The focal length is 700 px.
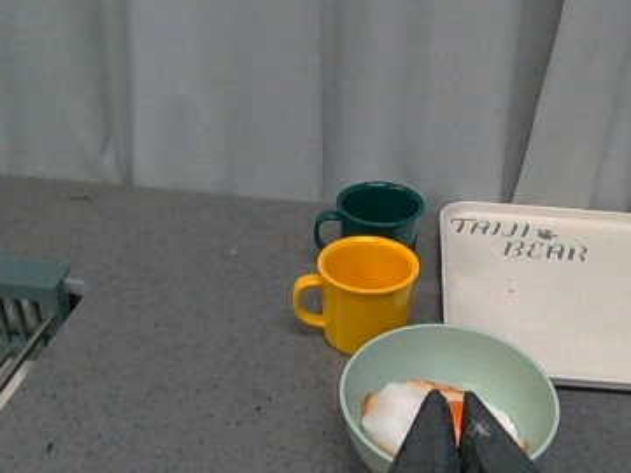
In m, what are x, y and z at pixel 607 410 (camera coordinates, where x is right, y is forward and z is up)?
(0.212, 0.485, -0.127)

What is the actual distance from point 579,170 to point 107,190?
505mm

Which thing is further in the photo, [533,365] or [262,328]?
[262,328]

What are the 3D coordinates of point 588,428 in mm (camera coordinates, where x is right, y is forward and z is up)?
(192, 471, -135)

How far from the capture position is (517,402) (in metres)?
0.45

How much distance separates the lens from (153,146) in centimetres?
76.5

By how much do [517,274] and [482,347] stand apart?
0.19 meters

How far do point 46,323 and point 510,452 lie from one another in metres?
0.60

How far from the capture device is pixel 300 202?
0.77 metres

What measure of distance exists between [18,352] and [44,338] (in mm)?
25

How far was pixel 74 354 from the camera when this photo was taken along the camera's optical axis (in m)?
0.54

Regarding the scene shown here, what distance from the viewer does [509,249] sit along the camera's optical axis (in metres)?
0.68

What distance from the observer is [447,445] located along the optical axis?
82 millimetres

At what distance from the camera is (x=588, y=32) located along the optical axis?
0.63 meters

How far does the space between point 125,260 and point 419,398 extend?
334 mm

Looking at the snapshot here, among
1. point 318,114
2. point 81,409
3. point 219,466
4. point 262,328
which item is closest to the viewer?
point 219,466

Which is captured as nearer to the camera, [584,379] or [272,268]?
[584,379]

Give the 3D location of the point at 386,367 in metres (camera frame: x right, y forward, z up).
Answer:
(0.048, 0.467, -0.089)

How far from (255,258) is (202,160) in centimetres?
15.4

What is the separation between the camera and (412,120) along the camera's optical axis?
2.337ft

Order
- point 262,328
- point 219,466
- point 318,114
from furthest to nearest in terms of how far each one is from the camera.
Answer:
point 318,114 → point 262,328 → point 219,466

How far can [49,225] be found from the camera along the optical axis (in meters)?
0.72

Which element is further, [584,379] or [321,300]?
[321,300]
